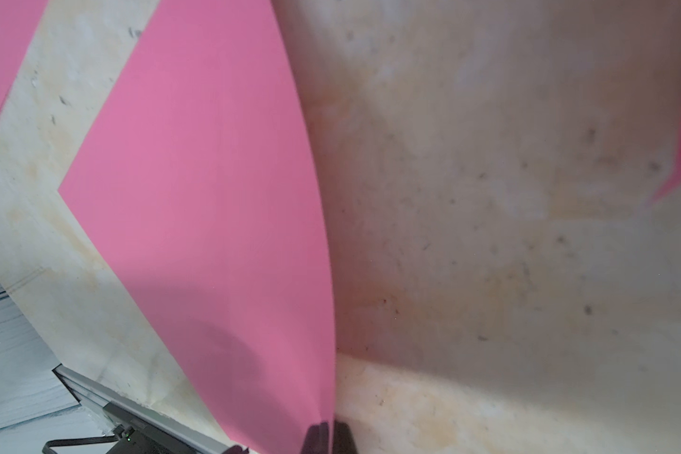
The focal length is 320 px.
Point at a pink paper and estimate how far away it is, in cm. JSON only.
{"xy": [191, 187], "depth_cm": 11.0}
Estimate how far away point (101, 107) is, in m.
0.117
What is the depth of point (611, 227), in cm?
5.7
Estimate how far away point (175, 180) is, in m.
0.113
